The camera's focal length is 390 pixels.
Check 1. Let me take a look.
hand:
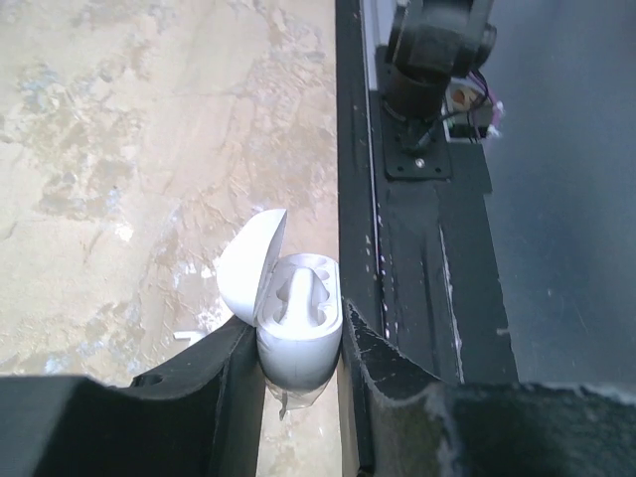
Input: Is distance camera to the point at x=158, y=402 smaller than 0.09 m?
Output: Yes
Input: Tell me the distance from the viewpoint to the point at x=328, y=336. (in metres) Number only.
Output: 0.102
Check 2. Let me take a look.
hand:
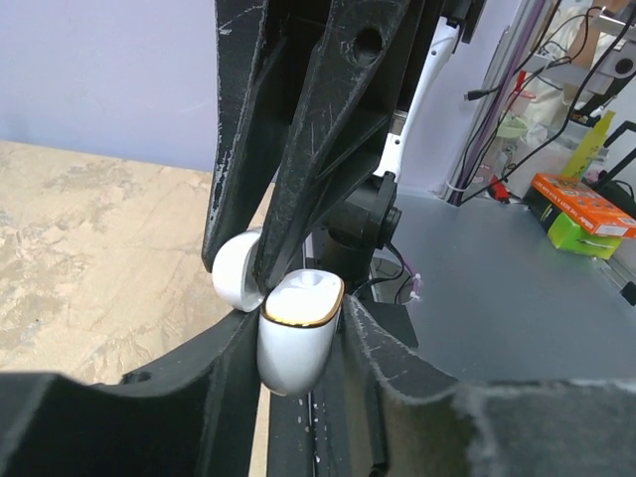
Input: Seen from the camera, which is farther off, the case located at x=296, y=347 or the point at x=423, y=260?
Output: point at x=423, y=260
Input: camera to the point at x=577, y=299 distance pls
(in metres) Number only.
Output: 0.577
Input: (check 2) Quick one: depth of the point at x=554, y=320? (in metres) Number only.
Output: 0.525
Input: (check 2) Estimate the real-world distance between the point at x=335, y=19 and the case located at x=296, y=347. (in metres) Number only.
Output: 0.090
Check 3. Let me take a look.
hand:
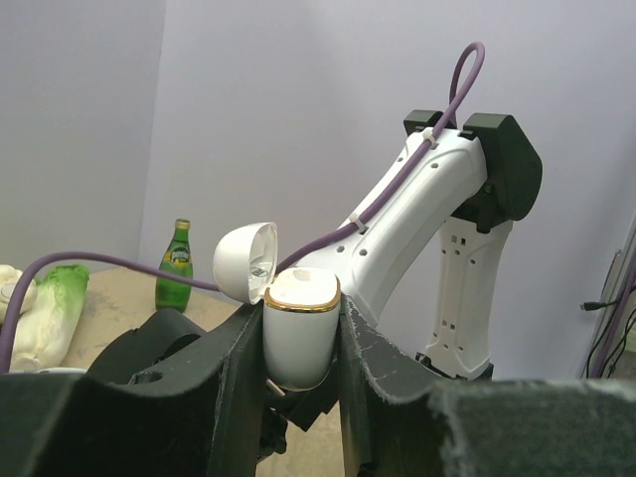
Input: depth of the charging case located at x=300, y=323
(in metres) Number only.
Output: 0.111
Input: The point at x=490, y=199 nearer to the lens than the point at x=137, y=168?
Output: Yes
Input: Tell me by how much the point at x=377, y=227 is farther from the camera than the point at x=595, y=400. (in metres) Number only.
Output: 0.255
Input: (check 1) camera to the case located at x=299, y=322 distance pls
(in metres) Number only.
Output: 0.104
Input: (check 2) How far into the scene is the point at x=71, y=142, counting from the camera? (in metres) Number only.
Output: 0.668
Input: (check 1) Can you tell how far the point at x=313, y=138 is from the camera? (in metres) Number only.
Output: 0.431
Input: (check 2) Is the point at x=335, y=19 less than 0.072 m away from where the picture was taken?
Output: No
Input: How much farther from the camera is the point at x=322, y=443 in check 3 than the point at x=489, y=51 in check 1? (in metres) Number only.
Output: 0.176
